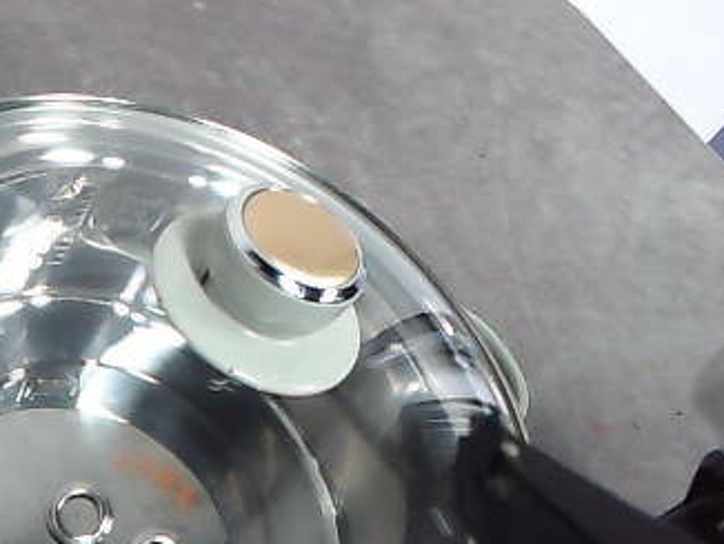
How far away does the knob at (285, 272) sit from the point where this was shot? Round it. approximately 28 cm
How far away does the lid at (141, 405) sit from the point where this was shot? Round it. approximately 41 cm
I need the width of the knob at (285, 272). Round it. approximately 6 cm
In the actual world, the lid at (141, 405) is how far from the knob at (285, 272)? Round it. approximately 15 cm
